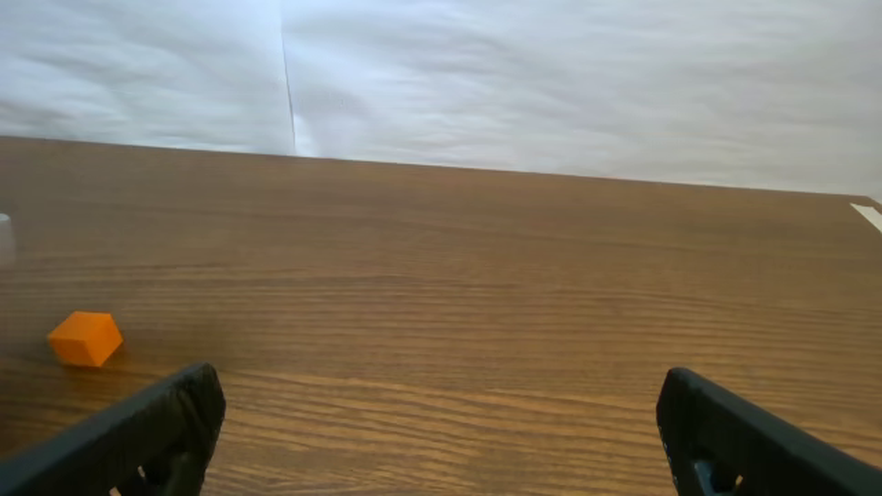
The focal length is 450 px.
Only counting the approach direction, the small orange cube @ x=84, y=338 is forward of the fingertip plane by 16.0 cm.
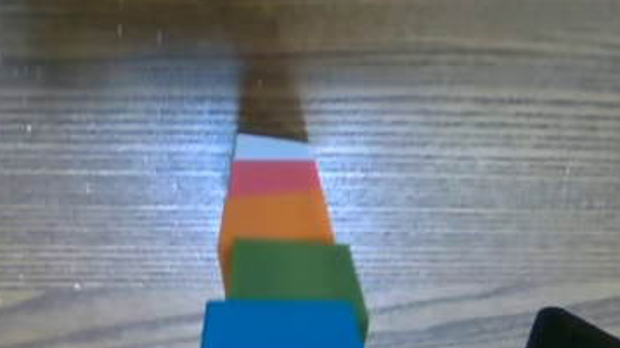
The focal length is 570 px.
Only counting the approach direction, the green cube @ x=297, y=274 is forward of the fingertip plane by 1.7 cm.
